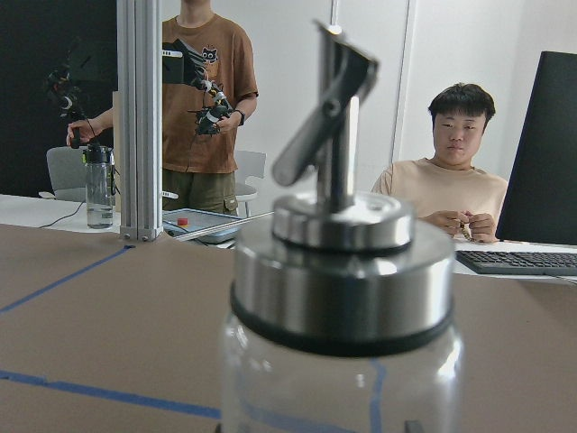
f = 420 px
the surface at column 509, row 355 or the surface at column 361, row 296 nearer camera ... the surface at column 361, row 296
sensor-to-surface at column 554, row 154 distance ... 69.2 centimeters
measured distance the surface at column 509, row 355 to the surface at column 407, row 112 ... 221.6 centimeters
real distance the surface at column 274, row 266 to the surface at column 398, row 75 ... 247.9 centimeters
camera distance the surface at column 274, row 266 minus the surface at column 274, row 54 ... -234.6 centimeters
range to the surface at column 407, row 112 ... 244.6 centimeters
